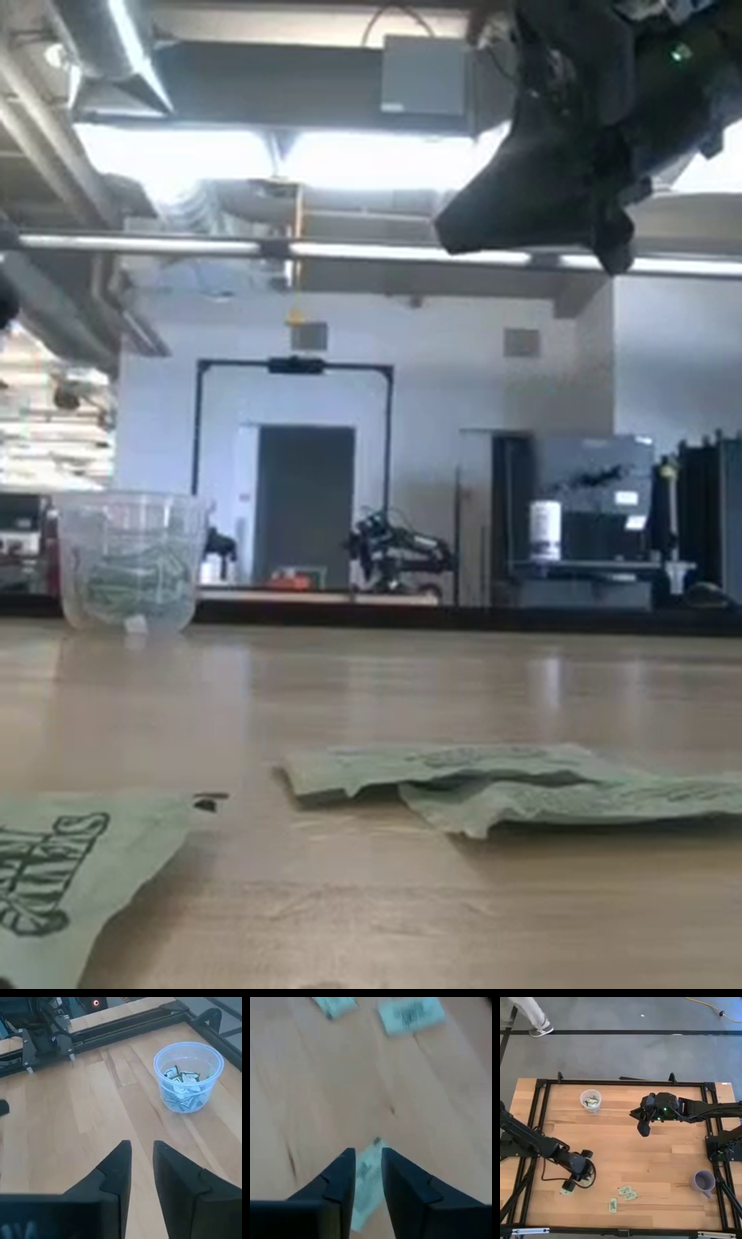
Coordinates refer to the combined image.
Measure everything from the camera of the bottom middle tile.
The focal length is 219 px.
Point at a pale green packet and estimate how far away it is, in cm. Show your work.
Location: (366, 1182)
Opposite edges: (365, 1221), (373, 1141)
Apparent size = sqrt((373 - 365)^2 + (1221 - 1141)^2) = 80 px
Real size ≈ 5.8 cm
Depth = focal length * real size / apparent size = 219 * 5.8 / 80 = 15.9 cm
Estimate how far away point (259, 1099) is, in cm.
17.1
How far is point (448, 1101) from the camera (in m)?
0.183
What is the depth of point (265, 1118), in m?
0.167
